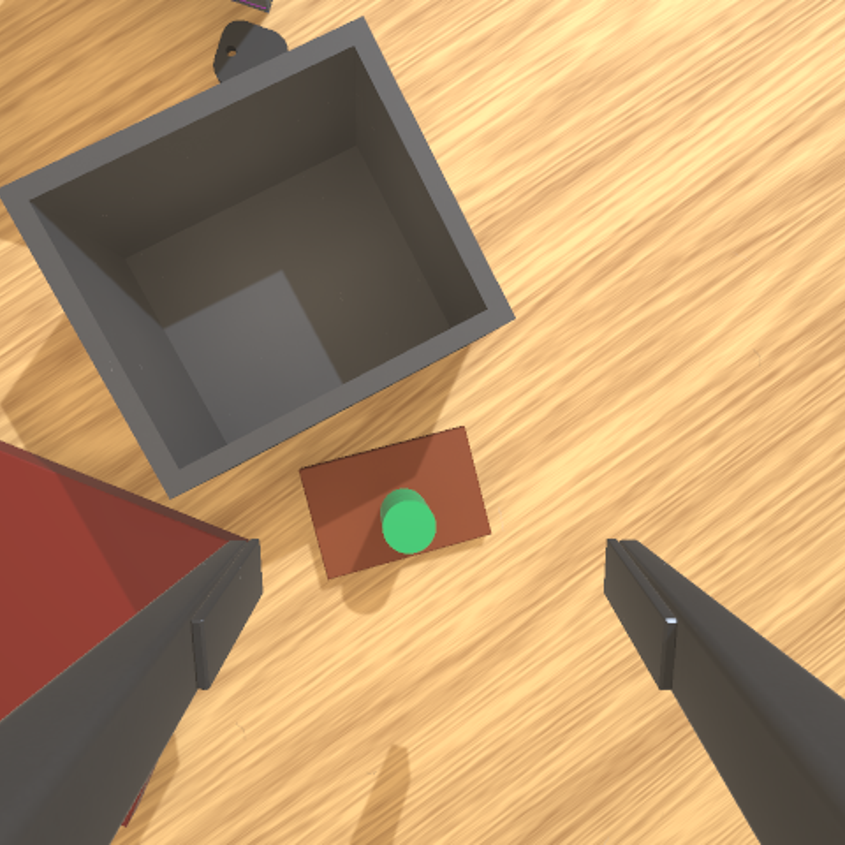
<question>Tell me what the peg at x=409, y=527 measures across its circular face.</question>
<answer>Around 18 millimeters.</answer>
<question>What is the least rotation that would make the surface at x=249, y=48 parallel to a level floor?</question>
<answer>Around 0 degrees.</answer>
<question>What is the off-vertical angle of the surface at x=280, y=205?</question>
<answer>Around 90 degrees.</answer>
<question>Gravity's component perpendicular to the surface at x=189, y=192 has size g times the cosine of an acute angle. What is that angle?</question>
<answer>Around 90 degrees.</answer>
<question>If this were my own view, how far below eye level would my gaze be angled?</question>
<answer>Around 84 degrees.</answer>
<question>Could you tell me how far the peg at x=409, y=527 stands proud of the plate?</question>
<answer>Around 30 millimeters.</answer>
